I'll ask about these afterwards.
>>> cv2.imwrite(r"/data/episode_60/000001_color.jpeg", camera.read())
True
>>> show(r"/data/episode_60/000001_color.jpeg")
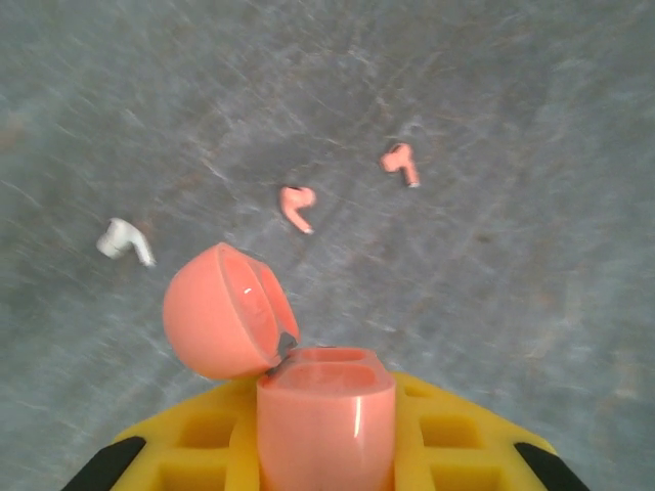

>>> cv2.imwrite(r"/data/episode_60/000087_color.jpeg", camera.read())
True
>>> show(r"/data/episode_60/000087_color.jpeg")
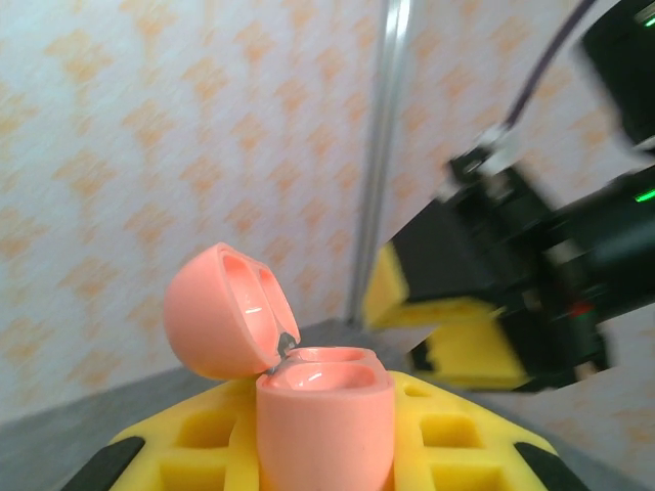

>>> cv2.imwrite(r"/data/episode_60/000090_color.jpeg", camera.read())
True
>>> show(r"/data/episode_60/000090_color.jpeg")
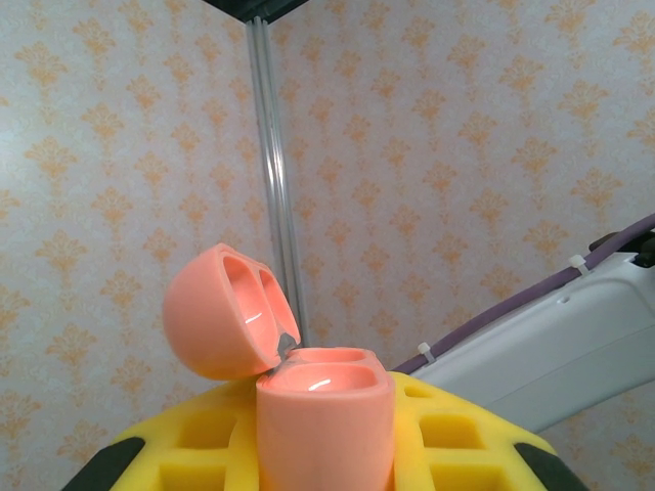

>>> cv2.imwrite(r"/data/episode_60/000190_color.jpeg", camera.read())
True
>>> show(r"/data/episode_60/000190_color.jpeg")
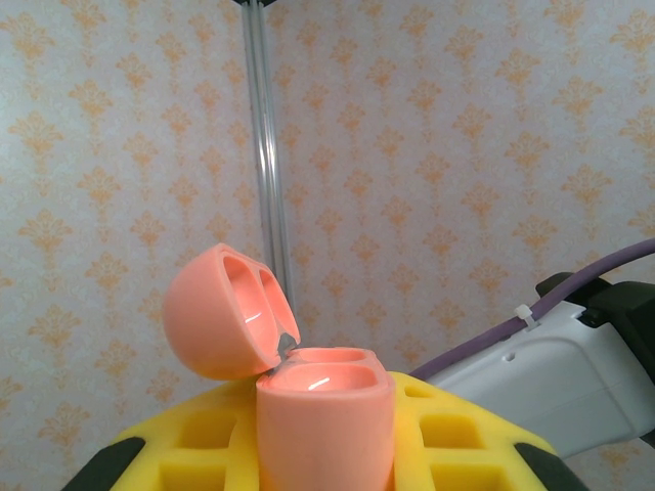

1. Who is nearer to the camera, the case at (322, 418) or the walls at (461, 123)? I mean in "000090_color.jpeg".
The case.
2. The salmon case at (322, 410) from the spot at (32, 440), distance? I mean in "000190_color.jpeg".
58.3 centimetres.
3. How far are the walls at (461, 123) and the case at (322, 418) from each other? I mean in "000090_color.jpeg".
67.1 centimetres.
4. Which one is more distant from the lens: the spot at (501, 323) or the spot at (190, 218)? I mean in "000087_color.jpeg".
The spot at (190, 218).
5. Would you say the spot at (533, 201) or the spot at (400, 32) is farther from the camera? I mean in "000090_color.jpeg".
The spot at (400, 32).
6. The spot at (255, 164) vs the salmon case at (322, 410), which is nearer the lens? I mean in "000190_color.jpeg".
The salmon case at (322, 410).
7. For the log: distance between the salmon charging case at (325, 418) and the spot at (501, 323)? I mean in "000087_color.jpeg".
20.7 centimetres.
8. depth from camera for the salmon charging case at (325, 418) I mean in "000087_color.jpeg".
5.1 centimetres.
